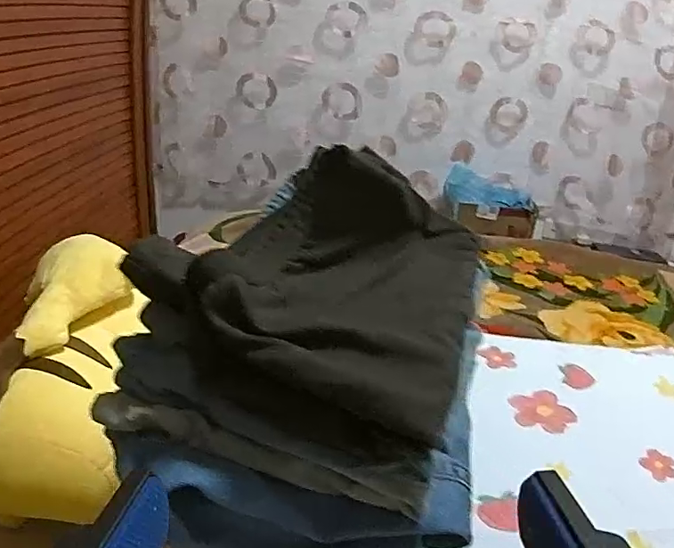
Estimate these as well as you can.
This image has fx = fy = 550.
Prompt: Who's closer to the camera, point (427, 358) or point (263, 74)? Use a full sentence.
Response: Of point (427, 358) and point (263, 74), the one in front from the camera's view is point (427, 358).

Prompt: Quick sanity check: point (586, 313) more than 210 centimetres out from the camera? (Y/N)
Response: N

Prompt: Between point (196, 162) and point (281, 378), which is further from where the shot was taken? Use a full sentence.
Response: Out of point (281, 378) and point (196, 162), the one further from the camera is point (196, 162).

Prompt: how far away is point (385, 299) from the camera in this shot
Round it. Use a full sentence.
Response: Point (385, 299) sits 25 centimetres from the camera.

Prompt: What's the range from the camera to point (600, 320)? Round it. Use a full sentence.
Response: The camera depth at point (600, 320) is 104 centimetres.

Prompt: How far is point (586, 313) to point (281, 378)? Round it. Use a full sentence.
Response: The estimated distance from point (281, 378) to point (586, 313) is 102 centimetres.

